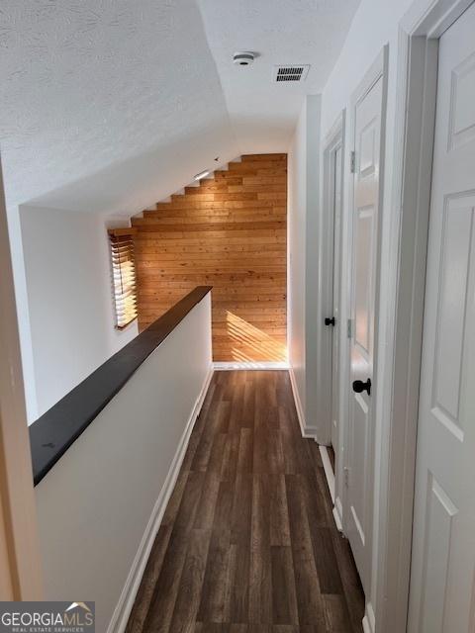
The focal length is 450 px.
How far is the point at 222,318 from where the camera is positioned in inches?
222

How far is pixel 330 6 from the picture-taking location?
1796 millimetres

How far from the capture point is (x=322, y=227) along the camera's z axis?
9.69 feet

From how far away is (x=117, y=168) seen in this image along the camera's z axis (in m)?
3.07

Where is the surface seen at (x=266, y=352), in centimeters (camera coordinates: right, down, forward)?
(36, 45, 562)

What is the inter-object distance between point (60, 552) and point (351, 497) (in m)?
1.36

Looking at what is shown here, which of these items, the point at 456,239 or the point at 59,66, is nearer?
the point at 456,239

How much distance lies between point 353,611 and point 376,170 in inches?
67.3

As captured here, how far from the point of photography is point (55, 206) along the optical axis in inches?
131

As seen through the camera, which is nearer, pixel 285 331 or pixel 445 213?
pixel 445 213

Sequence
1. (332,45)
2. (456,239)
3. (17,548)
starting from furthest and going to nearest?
(332,45)
(456,239)
(17,548)

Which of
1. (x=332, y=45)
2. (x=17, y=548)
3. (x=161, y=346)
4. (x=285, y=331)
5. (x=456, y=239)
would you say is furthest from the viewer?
(x=285, y=331)

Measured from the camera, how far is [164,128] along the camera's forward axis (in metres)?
2.81

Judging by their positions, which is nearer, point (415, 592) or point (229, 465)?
point (415, 592)

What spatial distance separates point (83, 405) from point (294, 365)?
10.7 feet

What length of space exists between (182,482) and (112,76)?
224 centimetres

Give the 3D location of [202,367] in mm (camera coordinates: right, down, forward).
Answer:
(-345, 500, 4434)

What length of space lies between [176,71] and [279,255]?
136 inches

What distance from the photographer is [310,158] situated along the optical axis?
3105 millimetres

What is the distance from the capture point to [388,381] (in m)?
1.44

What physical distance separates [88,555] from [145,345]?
41.8 inches

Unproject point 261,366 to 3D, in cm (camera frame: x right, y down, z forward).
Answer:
(29, 61, 550)

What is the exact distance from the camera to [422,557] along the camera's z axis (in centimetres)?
139
